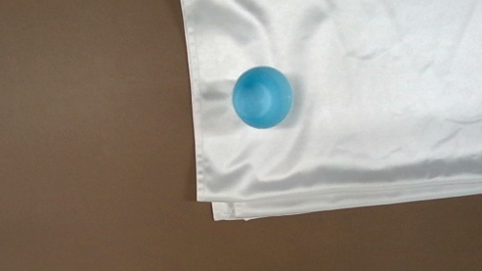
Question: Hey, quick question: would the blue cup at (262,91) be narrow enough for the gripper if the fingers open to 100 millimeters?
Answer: Yes

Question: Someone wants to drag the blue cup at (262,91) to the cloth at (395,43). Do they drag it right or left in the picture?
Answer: Right

